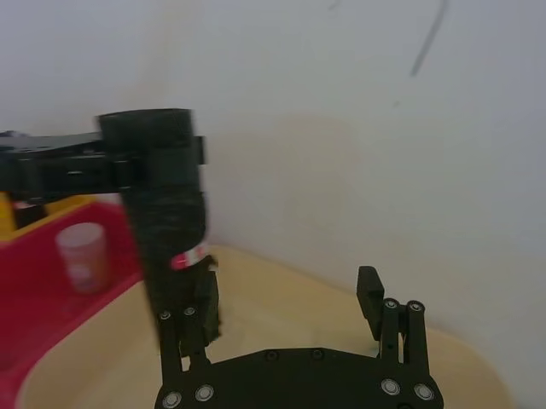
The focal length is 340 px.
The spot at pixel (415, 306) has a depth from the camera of 14.9 cm.
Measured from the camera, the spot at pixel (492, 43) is 22.6 cm away.
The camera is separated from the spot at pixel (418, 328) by 13.9 cm.
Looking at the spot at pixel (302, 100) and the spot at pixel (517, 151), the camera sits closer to the spot at pixel (517, 151).
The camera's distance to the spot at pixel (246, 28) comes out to 30.7 cm.
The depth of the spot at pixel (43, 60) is 44.7 cm.
